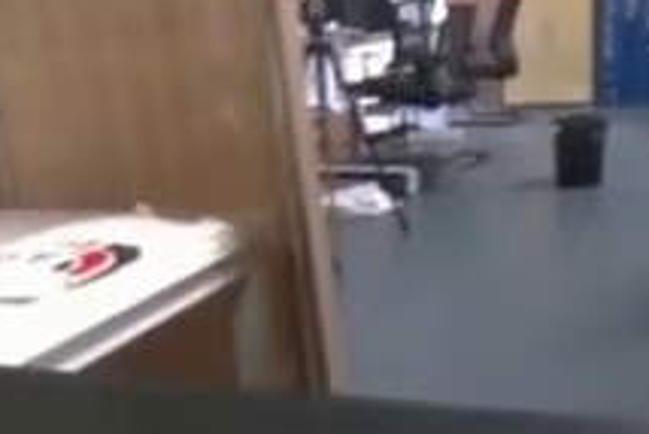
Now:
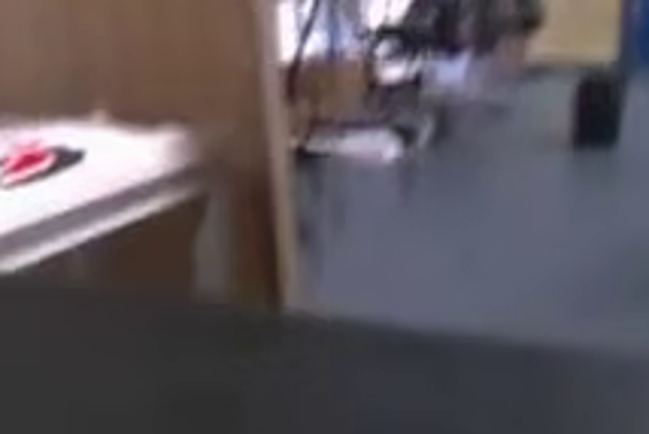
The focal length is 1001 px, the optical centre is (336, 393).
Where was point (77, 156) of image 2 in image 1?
[133, 252]
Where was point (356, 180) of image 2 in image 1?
[351, 235]
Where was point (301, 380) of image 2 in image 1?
out of view
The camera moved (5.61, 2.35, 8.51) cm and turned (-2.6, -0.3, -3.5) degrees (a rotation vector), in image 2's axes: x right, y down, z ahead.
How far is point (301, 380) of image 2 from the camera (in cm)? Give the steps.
Match in image 1: out of view, so can't triangulate
Estimated depth: about 50.0 cm
